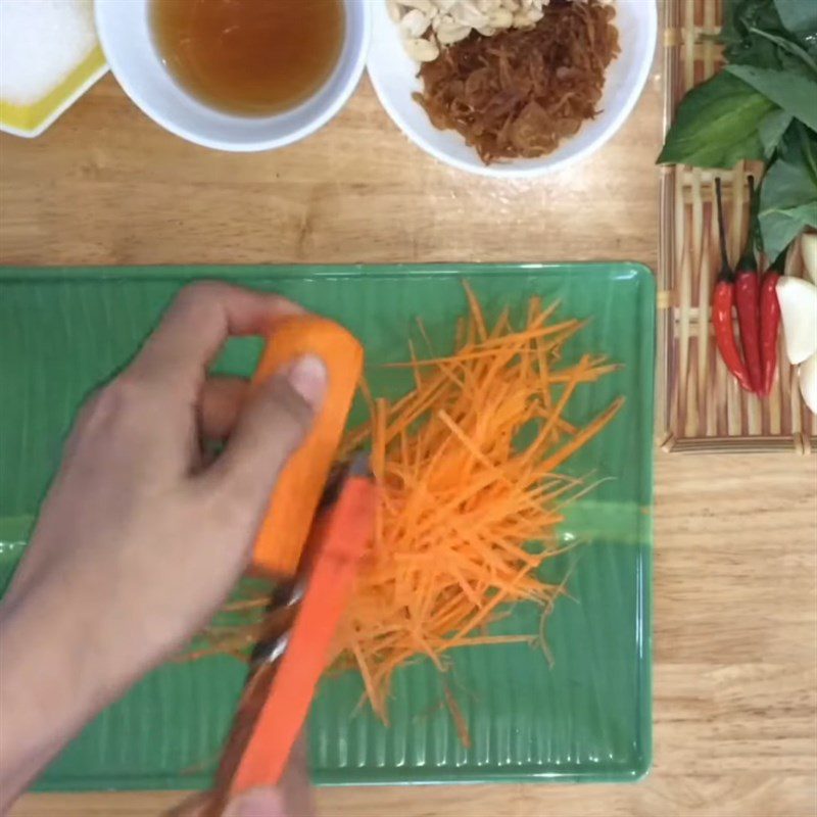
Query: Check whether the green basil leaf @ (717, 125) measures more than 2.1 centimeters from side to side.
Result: Yes
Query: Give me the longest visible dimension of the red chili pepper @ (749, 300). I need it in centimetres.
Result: 8.9 centimeters
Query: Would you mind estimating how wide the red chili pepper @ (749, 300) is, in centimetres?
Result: 1.0 centimeters
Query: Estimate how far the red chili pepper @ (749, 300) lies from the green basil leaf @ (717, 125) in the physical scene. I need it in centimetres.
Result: 7.5 centimeters
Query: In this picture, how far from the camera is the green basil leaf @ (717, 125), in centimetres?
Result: 56.9 centimeters
